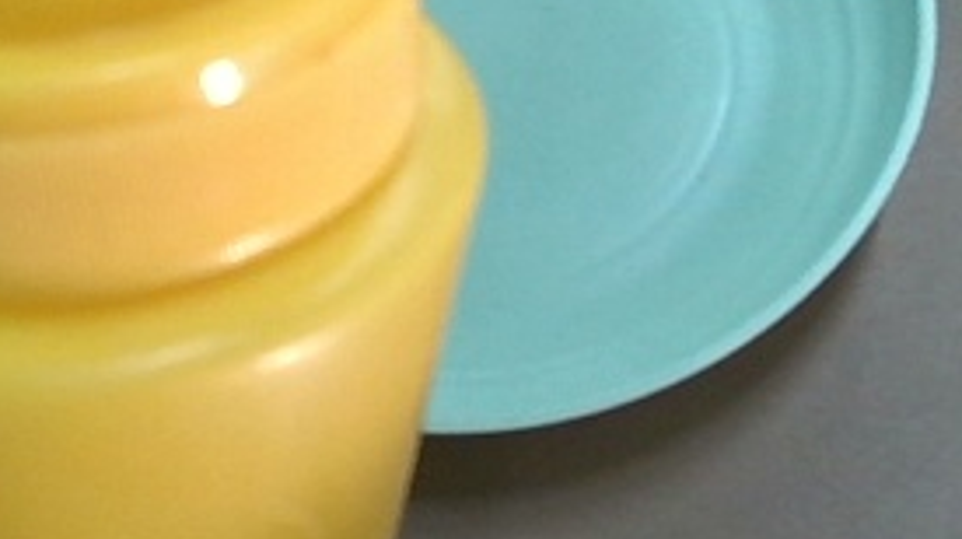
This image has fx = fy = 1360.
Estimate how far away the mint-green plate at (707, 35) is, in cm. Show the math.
True size ≈ 10.1 cm
Endpoints: (472, 67), (930, 6)
Apparent size = √((930 - 472)² + (67 - 6)²) = 462 px
Distance from the camera = focal length × true size / apparent size = 1360 × 10.1 / 462 = 29.7 cm
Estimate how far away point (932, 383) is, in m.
0.268
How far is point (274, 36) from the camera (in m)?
0.069
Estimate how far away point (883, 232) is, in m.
0.286
